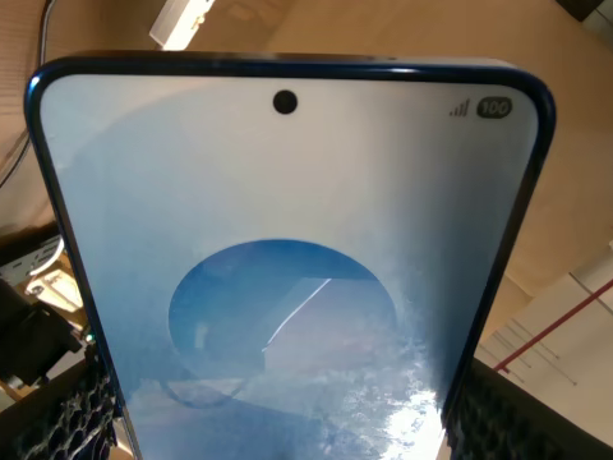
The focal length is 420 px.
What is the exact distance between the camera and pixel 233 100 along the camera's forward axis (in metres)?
0.062

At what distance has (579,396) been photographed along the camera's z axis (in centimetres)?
286.6

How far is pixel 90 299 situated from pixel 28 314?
1.578 ft

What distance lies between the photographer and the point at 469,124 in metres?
0.064

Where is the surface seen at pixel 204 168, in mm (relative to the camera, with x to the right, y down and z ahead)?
(-17, -10, 67)

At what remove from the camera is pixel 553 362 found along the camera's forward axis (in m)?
3.001

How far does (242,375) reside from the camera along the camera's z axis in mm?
92

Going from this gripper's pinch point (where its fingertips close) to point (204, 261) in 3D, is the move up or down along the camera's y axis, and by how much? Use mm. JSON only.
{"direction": "up", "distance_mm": 28}

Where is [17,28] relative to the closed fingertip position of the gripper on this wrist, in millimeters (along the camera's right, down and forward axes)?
(-221, -192, 216)

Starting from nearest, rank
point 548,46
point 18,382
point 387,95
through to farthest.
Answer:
point 387,95 < point 18,382 < point 548,46

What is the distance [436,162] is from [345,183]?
1.5 centimetres

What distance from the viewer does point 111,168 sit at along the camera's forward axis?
0.067 meters

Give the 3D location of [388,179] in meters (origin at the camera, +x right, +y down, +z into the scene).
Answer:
(0.013, -0.008, 0.069)

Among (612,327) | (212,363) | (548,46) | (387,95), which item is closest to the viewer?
(387,95)

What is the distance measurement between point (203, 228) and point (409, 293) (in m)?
0.041

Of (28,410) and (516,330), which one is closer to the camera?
(28,410)

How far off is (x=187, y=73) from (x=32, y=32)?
36.3 centimetres

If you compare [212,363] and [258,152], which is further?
[212,363]

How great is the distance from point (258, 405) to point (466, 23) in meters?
0.876

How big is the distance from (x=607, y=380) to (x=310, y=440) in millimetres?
3335

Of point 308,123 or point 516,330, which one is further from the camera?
point 516,330

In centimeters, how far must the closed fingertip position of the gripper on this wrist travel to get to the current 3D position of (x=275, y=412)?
1.0

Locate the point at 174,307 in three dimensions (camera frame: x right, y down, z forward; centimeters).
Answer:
(-2.7, 1.5, 8.2)

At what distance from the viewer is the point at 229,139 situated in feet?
0.213

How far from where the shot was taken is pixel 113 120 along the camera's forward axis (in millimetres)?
63

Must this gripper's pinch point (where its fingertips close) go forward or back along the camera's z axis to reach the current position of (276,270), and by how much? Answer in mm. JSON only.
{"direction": "back", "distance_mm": 17}

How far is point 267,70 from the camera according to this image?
0.060 metres
